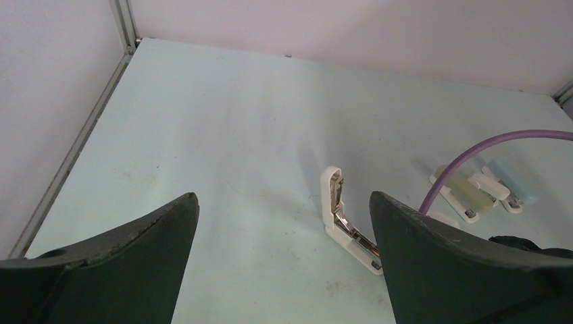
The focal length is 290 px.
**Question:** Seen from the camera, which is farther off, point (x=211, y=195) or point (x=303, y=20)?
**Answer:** point (x=303, y=20)

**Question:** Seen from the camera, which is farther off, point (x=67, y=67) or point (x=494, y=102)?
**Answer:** point (x=494, y=102)

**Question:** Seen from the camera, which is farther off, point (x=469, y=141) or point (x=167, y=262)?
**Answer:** point (x=469, y=141)

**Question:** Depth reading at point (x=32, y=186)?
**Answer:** about 423 millimetres

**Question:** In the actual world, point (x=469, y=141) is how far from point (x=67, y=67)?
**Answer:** about 789 millimetres

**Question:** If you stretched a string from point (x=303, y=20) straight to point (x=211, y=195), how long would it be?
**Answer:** about 451 millimetres

